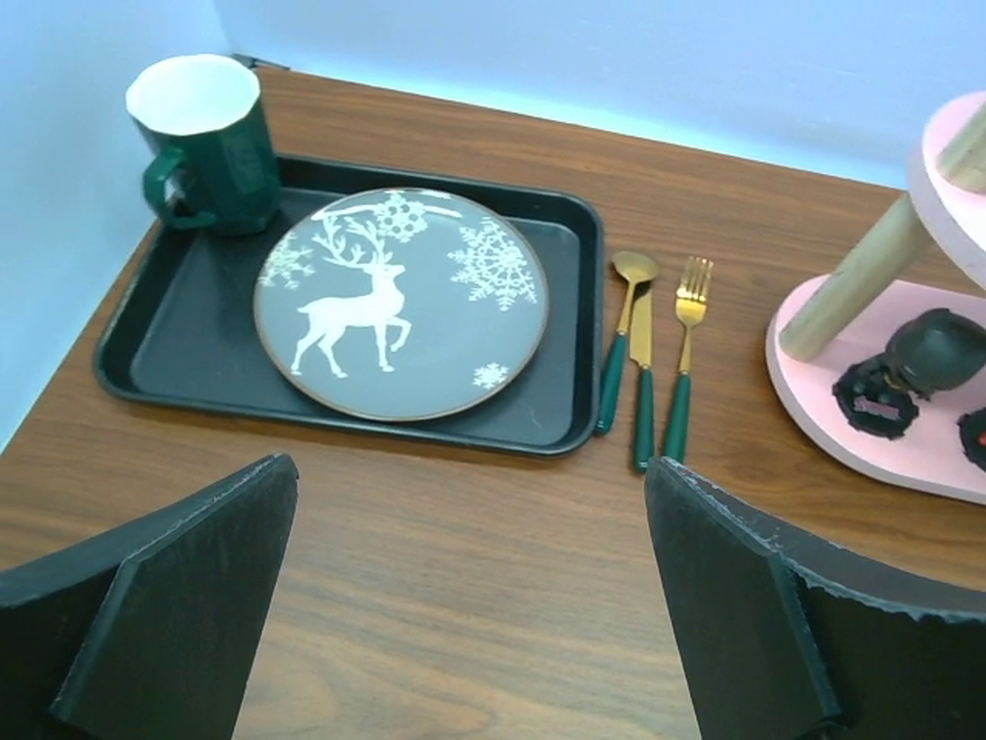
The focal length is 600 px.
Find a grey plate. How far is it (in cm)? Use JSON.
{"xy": [402, 299], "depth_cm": 45.7}
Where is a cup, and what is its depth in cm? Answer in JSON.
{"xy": [196, 108], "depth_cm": 39.6}
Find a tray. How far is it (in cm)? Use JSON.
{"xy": [179, 346], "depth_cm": 43.0}
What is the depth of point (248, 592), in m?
0.12
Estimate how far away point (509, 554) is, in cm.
37.7
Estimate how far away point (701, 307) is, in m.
0.49
